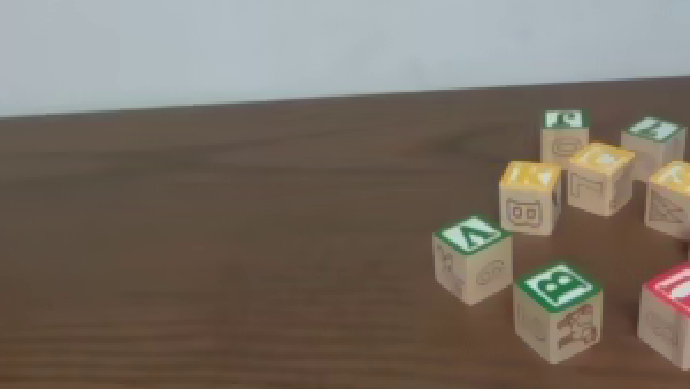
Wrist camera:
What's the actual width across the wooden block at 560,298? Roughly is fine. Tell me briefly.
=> 0.04 meters, roughly.
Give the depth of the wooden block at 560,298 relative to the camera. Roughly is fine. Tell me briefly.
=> About 0.33 meters.
